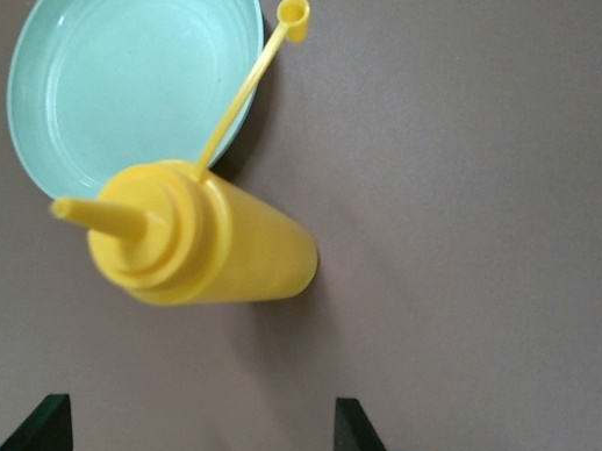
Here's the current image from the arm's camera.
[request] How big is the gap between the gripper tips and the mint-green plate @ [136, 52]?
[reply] 25.8cm
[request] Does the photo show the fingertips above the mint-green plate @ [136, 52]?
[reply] no
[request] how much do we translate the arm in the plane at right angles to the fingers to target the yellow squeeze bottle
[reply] left: 0.6cm; up: 6.6cm
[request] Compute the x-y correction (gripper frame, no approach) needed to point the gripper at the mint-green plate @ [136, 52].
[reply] left: 5.9cm; up: 17.7cm
